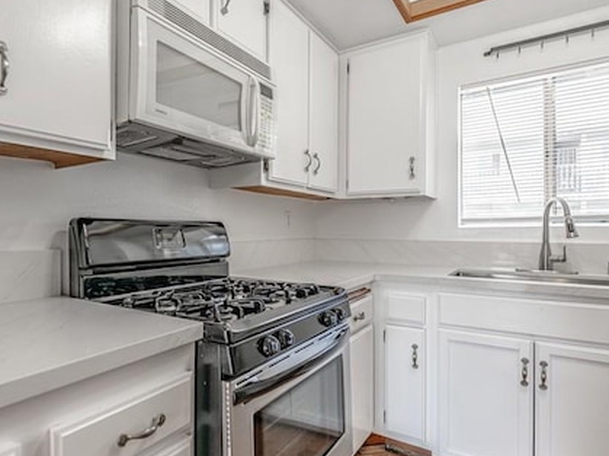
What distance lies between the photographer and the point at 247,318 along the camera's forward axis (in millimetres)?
1098

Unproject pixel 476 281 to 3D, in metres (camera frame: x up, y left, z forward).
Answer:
(-0.25, -0.76, 2.02)

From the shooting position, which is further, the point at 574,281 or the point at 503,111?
the point at 503,111

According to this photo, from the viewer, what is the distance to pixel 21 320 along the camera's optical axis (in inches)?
38.0

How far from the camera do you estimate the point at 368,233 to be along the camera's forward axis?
2.96m

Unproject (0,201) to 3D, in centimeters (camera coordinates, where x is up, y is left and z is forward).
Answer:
(8, 92, 116)

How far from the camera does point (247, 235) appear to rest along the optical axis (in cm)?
235

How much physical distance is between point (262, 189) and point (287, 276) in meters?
0.47

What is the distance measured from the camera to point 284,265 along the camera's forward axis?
8.82ft

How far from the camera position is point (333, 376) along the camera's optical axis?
1577mm

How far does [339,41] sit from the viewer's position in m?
2.63

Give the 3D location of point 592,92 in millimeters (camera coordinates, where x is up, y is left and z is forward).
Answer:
(713, -1501, 2519)

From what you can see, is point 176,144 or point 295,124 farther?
point 295,124

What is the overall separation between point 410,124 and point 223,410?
2.04m

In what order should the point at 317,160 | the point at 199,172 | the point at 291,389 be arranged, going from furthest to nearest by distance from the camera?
the point at 317,160 > the point at 199,172 > the point at 291,389

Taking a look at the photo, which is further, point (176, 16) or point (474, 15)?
point (474, 15)

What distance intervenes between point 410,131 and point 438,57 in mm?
621

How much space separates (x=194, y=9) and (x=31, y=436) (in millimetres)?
1415

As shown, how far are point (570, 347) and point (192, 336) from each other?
1625mm

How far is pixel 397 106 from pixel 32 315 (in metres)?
2.21

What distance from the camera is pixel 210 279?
1.81 metres

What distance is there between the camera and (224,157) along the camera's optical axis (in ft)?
5.80

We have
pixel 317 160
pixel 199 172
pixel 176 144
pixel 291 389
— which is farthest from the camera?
pixel 317 160
